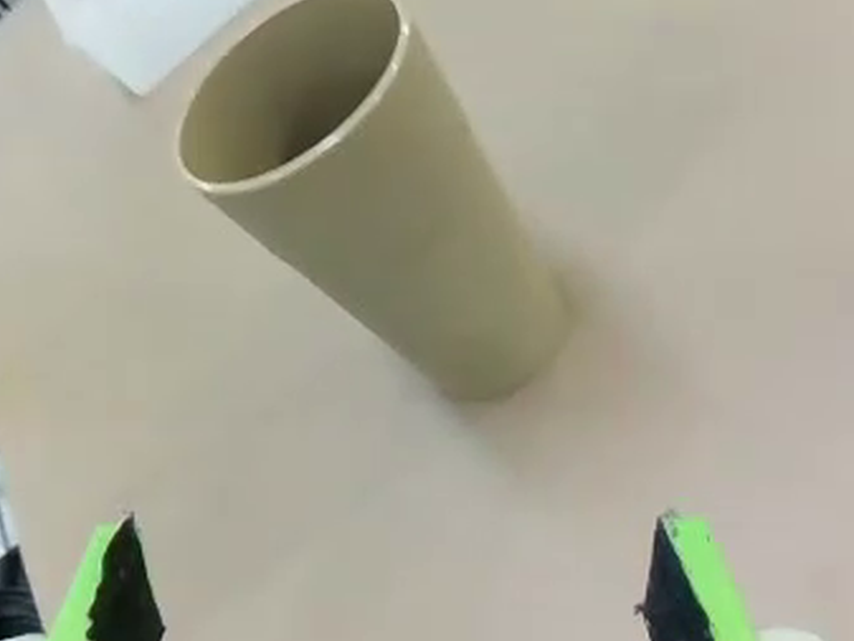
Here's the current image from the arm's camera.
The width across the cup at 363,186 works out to 2.8 inches.
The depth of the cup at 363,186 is 10.2 inches.
